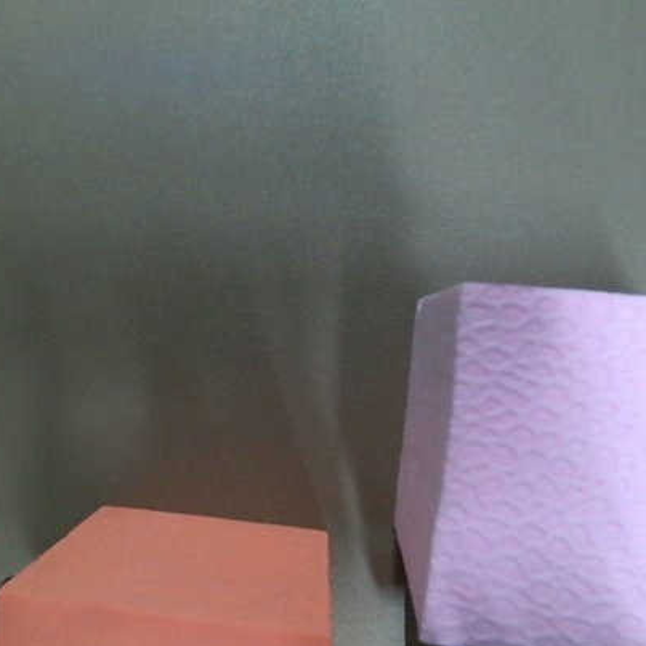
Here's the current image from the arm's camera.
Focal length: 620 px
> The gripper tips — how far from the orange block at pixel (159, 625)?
Distance is 64 mm.
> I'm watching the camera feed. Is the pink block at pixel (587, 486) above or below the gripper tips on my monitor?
The pink block at pixel (587, 486) appears above the gripper tips in the image.
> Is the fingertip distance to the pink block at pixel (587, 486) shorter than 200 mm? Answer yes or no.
yes
